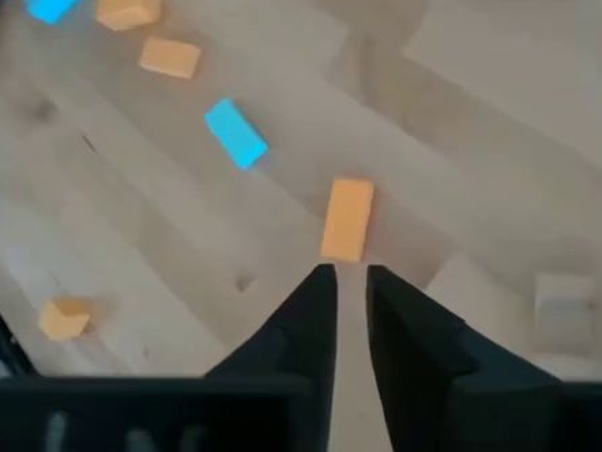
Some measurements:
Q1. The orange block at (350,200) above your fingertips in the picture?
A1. Yes.

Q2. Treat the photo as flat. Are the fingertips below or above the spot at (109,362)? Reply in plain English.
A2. The fingertips appear above the spot at (109,362) in the photo.

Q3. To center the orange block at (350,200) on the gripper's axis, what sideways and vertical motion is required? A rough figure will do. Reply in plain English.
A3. Go 2 cm right and 6 cm down.

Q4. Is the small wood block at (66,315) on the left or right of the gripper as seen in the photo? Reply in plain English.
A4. left

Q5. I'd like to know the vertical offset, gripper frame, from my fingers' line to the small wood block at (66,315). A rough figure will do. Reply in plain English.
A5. That's 20 cm down, gripper frame.

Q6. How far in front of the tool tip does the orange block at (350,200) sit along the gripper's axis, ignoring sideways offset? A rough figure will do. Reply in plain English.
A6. 22 cm from the fingertips.

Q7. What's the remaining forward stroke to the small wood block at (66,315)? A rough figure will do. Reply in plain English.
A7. About 28 cm, forward only.

